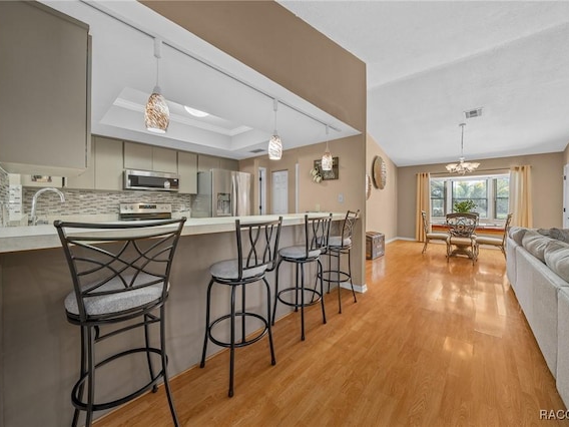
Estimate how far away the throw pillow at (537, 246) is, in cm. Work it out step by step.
Edges: (522, 239), (545, 249)
Actual span ≈ 22.8 cm
Apparent span = √((545 − 522)² + (249 − 239)²) = 25 px
Focal length ≈ 240 px
Distance = focal length × actual span ÷ apparent span = 240 × 22.8 ÷ 25 = 218.9 cm
